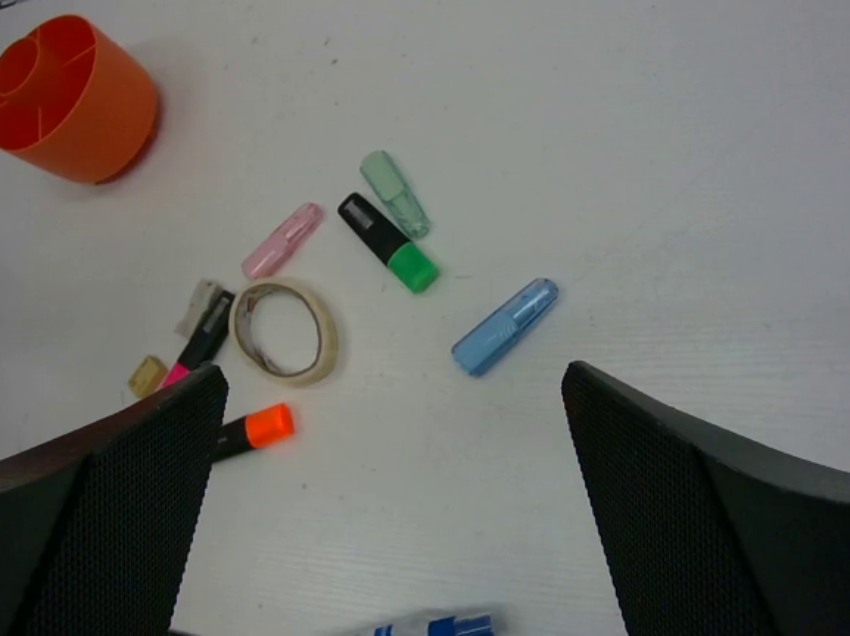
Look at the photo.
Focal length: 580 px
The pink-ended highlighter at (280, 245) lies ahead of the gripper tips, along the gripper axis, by 26.1 centimetres.
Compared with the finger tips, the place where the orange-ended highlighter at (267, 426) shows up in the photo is lower.
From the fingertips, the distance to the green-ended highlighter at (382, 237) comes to 30.4 centimetres.
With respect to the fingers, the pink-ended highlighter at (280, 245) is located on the left.
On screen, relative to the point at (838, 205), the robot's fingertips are lower.
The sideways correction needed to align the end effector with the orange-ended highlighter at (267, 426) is 9.9 centimetres left.
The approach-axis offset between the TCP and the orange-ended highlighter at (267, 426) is 12.1 centimetres.
